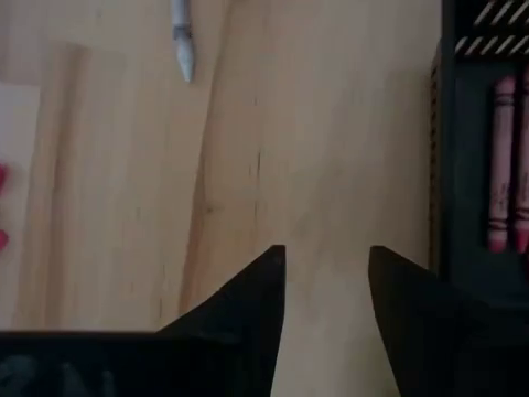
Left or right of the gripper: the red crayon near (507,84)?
right
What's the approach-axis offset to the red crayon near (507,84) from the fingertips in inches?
3 inches
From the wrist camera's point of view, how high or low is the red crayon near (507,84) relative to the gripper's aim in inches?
2 inches up
